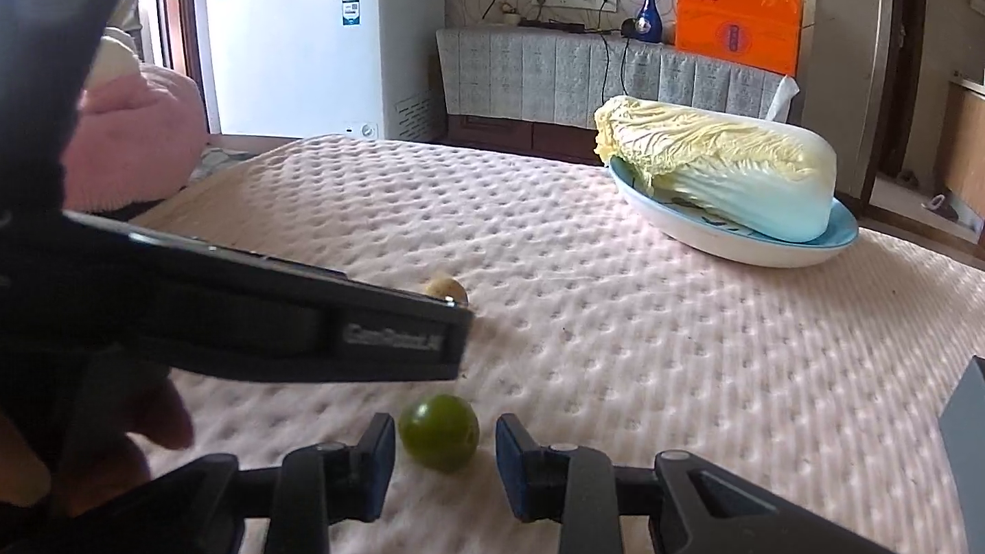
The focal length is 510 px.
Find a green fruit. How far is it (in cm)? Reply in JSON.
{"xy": [437, 429], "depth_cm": 16.4}
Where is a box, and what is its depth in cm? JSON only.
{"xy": [738, 1], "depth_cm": 112.9}
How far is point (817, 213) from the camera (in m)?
0.273
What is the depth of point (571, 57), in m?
1.469
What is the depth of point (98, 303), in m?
0.070
